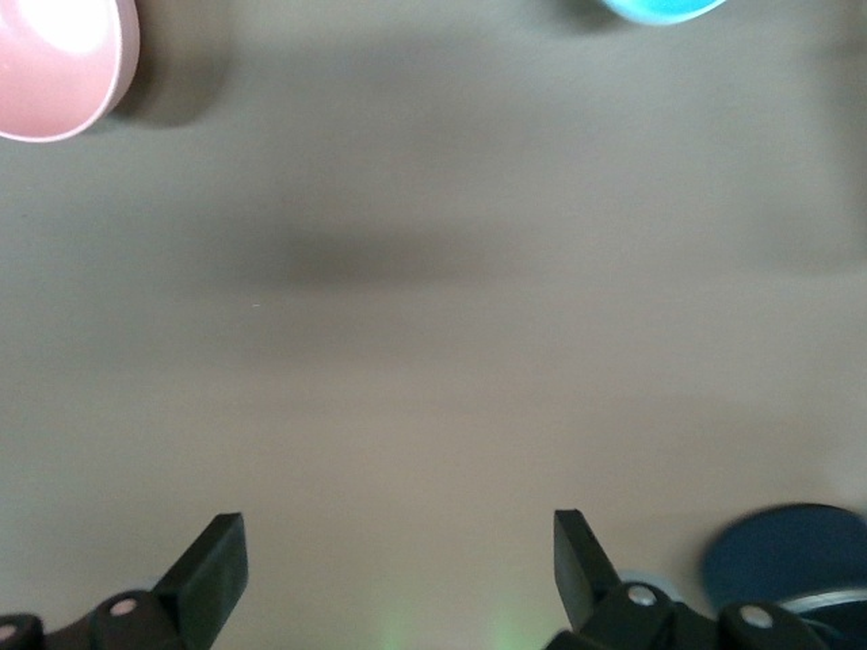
Gripper-view vertical move to the pink plate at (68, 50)	Up.
L/R offset from the fingertips to the pink plate	217 millimeters to the left.
the pink plate forward separation from fingertips along the approach axis	188 millimeters.
